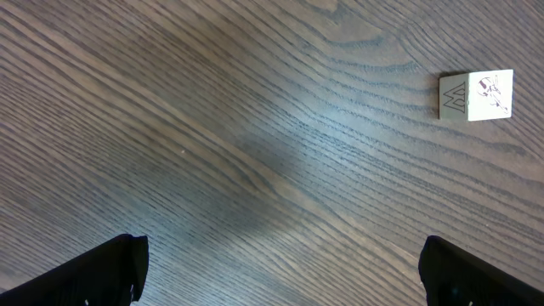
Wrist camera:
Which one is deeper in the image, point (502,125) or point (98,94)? Point (502,125), it's more distant.
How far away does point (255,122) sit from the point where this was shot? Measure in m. Somewhere near 0.196 meters.
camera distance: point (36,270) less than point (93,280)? no
